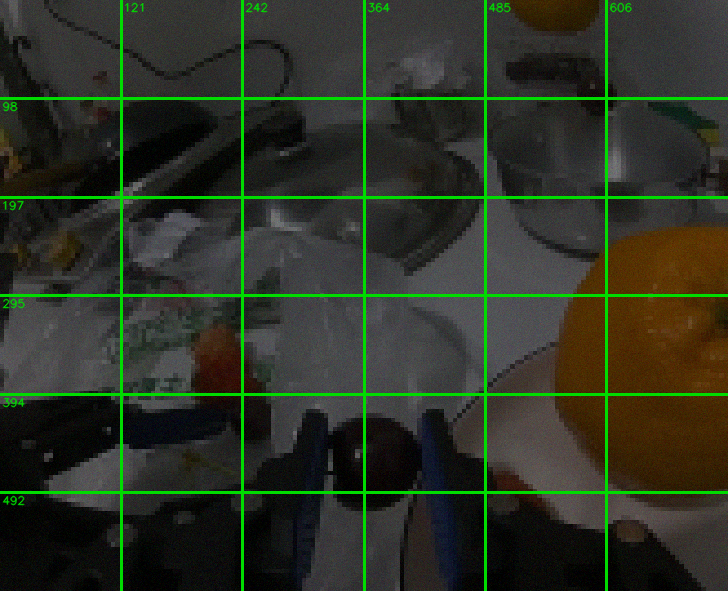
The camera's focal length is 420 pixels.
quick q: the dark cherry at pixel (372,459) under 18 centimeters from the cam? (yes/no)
yes
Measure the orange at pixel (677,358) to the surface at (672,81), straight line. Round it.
51 centimeters
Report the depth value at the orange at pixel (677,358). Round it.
8 centimeters
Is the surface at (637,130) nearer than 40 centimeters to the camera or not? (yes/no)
yes
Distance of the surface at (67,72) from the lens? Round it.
79 centimeters
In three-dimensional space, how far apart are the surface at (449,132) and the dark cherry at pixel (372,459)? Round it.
46 centimeters
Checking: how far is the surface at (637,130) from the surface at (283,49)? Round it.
55 centimeters
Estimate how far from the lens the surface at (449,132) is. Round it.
49 centimeters
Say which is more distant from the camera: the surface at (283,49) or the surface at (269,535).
the surface at (283,49)
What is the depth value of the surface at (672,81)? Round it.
38 centimeters
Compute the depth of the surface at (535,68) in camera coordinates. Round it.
36 centimeters
